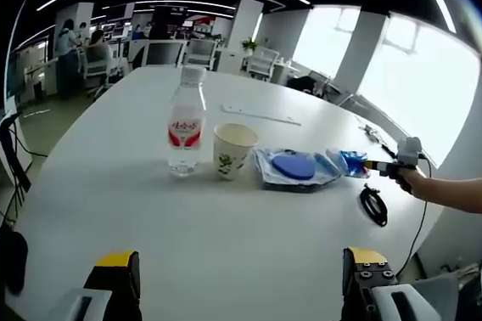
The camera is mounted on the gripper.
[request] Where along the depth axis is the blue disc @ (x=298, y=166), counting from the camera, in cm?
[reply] I'd say 37.8 cm.
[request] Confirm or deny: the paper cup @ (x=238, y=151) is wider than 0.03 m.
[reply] Yes.
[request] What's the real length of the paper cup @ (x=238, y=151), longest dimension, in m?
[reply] My estimate is 0.091 m.
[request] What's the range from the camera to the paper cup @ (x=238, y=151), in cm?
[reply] Its depth is about 26.9 cm.
